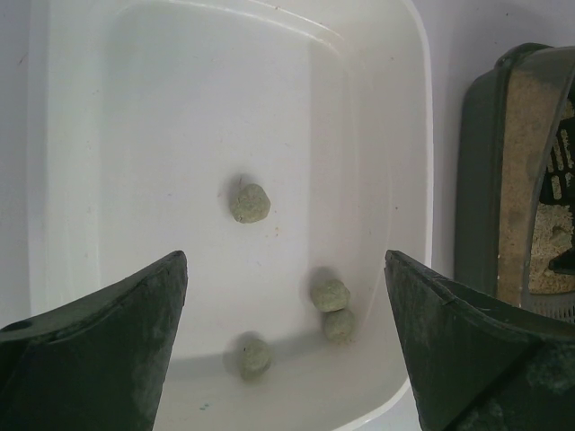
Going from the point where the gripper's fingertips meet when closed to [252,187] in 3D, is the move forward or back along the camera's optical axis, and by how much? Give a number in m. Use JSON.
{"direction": "forward", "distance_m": 0.140}

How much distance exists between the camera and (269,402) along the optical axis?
284 mm

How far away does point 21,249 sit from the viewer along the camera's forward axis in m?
0.233

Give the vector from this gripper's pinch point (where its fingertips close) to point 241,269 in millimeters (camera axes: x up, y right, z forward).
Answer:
(-28, -40, 154)

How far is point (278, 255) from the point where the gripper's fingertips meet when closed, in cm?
17.0

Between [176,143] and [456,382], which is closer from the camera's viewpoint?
[456,382]

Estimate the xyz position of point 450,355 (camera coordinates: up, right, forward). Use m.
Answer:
(-0.036, 0.042, 0.090)

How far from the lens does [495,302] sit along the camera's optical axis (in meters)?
0.091

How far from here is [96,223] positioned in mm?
252

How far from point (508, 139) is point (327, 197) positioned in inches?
7.93

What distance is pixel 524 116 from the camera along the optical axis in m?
0.352

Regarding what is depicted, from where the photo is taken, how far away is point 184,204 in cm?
28.0

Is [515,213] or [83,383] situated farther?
[515,213]

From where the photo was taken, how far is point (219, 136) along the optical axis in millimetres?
291

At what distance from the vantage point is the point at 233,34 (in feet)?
0.963

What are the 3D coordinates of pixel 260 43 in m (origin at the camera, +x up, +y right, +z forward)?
(0.151, -0.026, 0.304)

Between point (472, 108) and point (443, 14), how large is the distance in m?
0.115

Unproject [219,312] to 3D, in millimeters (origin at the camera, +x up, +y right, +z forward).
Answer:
(-82, -60, 295)

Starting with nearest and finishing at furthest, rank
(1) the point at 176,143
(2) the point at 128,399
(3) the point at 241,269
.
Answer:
(2) the point at 128,399
(1) the point at 176,143
(3) the point at 241,269

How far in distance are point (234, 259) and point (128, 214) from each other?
92 millimetres

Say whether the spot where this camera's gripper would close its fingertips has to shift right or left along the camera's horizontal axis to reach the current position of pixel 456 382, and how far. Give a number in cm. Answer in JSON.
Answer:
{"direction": "right", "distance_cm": 4.4}

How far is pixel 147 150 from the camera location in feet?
0.876

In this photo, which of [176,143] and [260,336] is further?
[260,336]

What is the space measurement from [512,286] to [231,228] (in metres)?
0.290

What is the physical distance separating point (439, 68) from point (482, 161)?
121 millimetres

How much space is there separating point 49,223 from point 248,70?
0.197 metres

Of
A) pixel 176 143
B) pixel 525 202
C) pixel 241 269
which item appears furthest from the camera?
pixel 525 202
